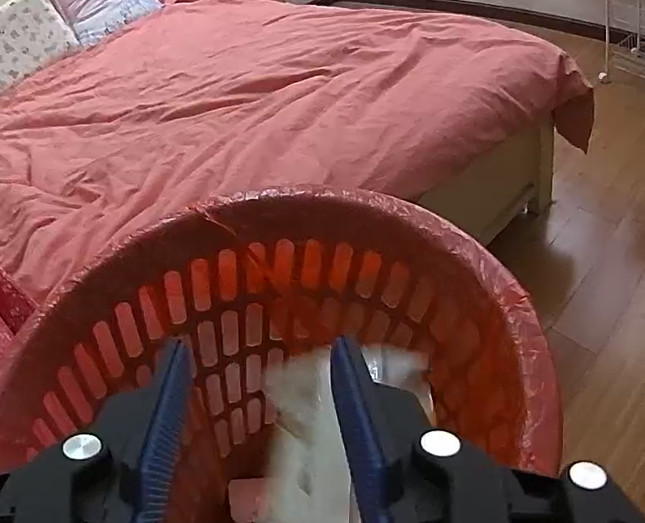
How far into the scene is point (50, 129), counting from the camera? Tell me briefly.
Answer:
Somewhere near 122.1 centimeters.
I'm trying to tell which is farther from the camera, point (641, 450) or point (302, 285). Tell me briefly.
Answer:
Point (641, 450), by depth.
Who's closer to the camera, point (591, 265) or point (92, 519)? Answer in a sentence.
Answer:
The nearer one is point (92, 519).
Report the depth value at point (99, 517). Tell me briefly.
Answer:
Around 6.3 centimeters.
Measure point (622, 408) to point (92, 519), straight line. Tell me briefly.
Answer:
99.6 centimeters or so.
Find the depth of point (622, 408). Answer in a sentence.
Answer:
I'd estimate 80.7 centimeters.
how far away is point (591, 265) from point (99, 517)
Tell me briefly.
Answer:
Best guess: 120.9 centimeters.
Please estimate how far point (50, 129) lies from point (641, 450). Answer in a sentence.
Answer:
The distance is about 160.3 centimeters.
